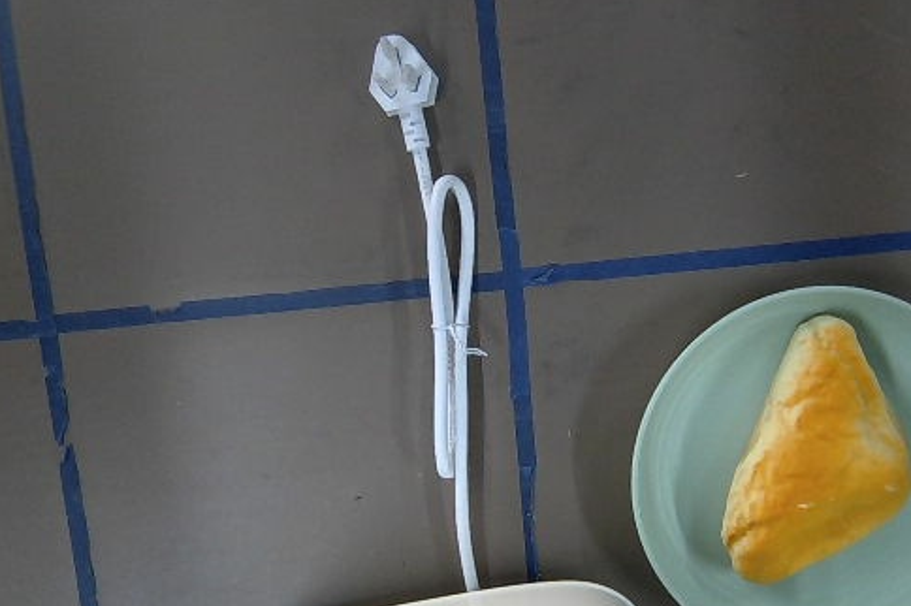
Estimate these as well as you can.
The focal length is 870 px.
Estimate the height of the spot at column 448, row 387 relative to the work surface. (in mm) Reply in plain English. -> Measured up from the work surface, the spot at column 448, row 387 is at 16 mm.
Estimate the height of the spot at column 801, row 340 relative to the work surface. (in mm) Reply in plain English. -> The spot at column 801, row 340 is 22 mm above the work surface.
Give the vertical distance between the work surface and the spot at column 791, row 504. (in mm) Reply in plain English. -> Relative to the work surface, the height of the spot at column 791, row 504 is 46 mm.
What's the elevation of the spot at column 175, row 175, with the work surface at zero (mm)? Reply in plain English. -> Relative to the work surface, the height of the spot at column 175, row 175 is 0 mm.
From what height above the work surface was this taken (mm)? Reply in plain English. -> The lens's height over the work surface is 464 mm.
